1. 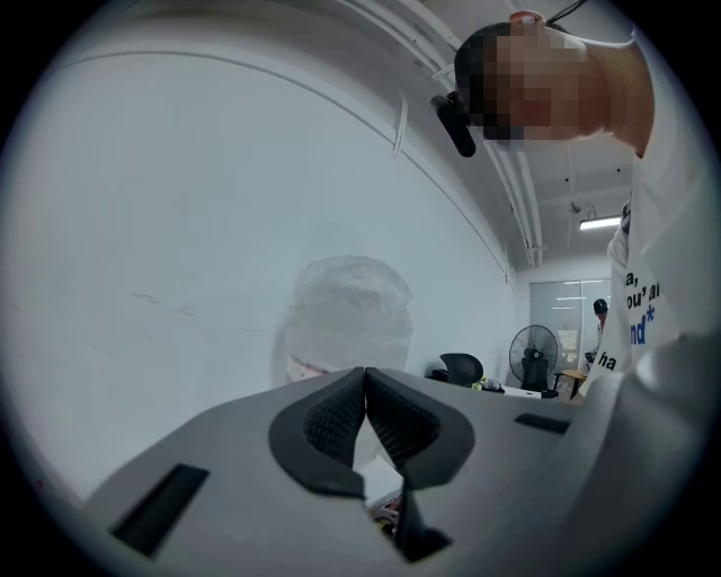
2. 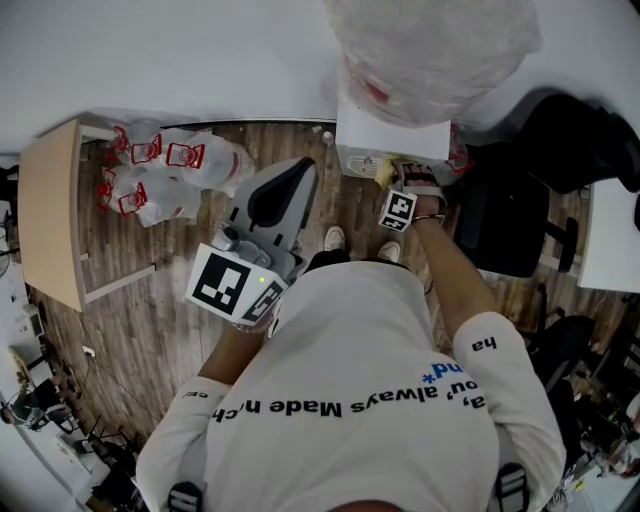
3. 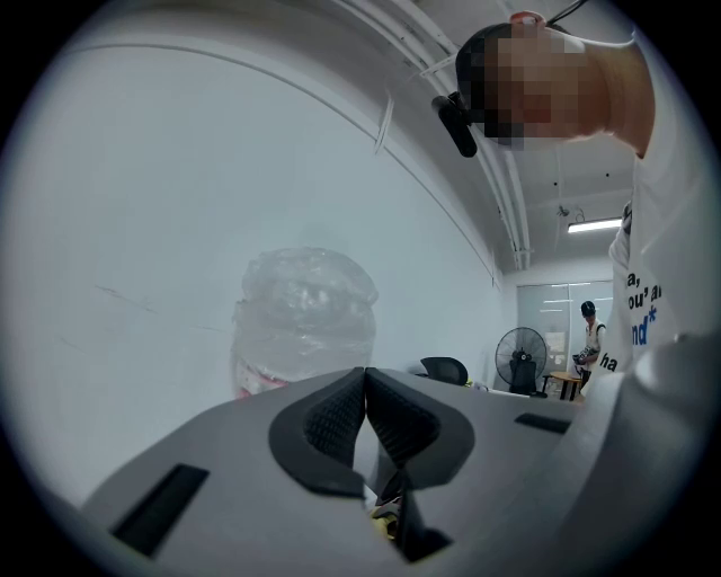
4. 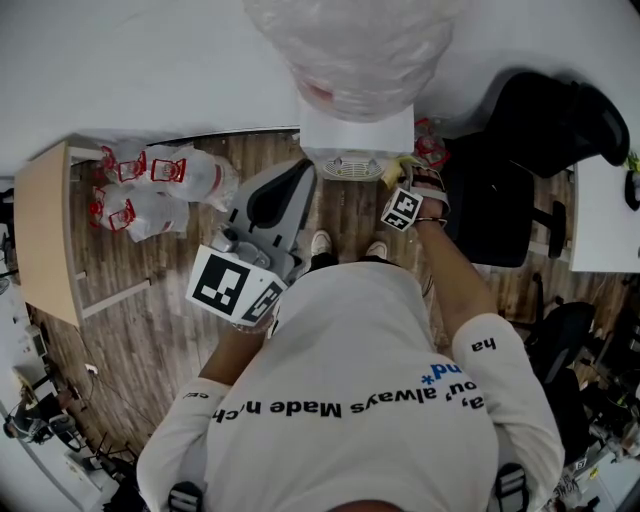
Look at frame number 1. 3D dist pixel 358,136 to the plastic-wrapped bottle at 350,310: 744 mm
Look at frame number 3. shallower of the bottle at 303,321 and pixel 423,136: The bottle at 303,321
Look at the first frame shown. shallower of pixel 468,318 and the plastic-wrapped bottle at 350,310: The plastic-wrapped bottle at 350,310
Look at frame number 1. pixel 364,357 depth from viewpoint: 262 mm
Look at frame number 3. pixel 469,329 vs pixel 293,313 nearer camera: Pixel 293,313
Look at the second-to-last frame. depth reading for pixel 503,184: 1204 mm
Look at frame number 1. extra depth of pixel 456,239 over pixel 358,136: 447 mm
